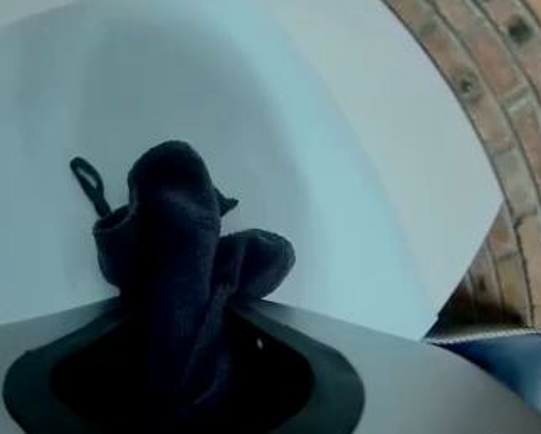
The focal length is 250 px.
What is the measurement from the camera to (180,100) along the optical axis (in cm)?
13.0

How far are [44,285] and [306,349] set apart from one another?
114 millimetres

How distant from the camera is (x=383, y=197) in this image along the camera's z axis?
183 millimetres

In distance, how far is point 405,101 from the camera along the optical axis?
315 mm

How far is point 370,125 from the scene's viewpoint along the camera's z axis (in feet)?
0.892

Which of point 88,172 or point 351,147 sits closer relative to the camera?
point 88,172

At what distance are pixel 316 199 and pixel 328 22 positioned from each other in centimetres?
28.1

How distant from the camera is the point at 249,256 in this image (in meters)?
0.112

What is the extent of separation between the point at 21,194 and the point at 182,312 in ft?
0.328

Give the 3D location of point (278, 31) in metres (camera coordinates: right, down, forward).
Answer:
(0.015, -0.142, 0.172)

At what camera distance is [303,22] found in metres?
0.271

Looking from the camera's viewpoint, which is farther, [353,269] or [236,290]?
[353,269]

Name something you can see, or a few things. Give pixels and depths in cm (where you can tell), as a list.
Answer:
- dark blue cloth (175, 232): 9.0 cm
- blue seat (503, 359)

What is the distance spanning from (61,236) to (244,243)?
8.7cm

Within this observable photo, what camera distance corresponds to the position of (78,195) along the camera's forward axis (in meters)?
0.100

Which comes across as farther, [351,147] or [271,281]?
[351,147]

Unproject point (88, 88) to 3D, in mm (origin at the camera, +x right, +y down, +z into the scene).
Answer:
(-100, -73, 107)

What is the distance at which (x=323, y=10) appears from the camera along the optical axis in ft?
0.970
